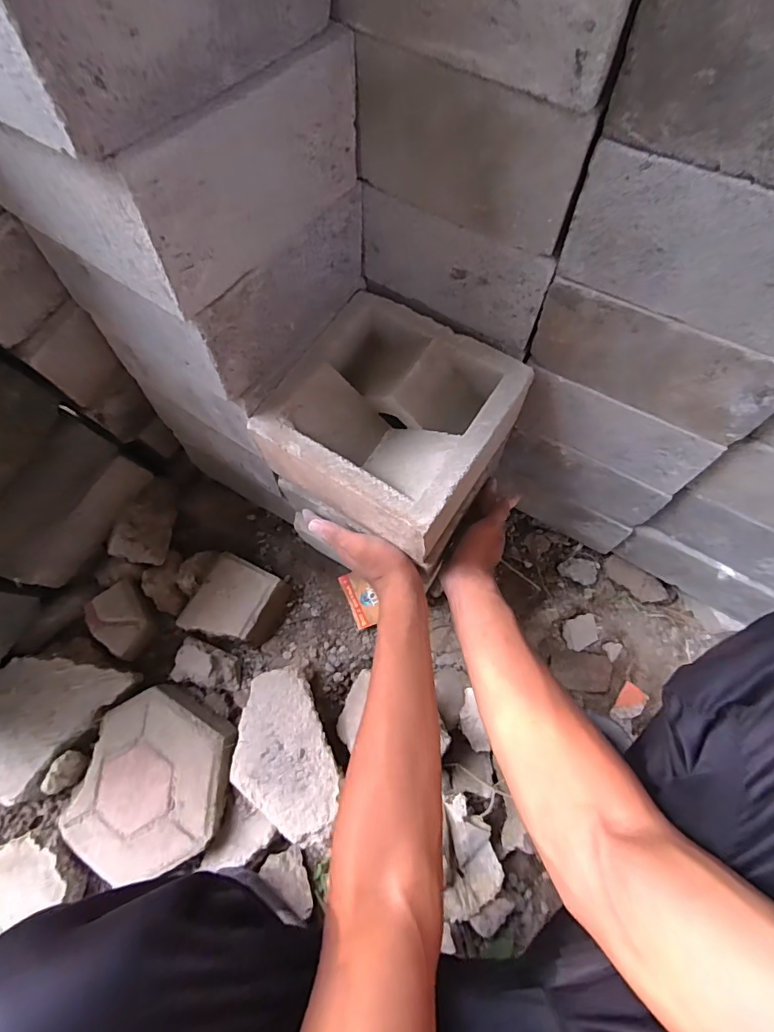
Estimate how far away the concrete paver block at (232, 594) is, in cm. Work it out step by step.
Edges: (198, 587), (278, 626)
Actual size ~ 12.4 cm
Size in the image = sqrt((278 - 198)**2 + (626 - 587)**2) = 89 px
Focal length ~ 470 px
Distance = focal length * actual size / size in the image = 470 * 12.4 / 89 = 65.5 cm
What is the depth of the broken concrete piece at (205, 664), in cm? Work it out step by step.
Edges: (174, 658), (240, 678)
Actual size ~ 9.4 cm
Size in the image = sqrt((240 - 174)**2 + (678 - 658)**2) = 69 px
Distance = focal length * actual size / size in the image = 470 * 9.4 / 69 = 64.0 cm
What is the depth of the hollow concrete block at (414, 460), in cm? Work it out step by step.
Edges: (291, 370), (490, 475)
Actual size ~ 23.3 cm
Size in the image = sqrt((490 - 291)**2 + (475 - 370)**2) = 225 px
Distance = focal length * actual size / size in the image = 470 * 23.3 / 225 = 48.7 cm
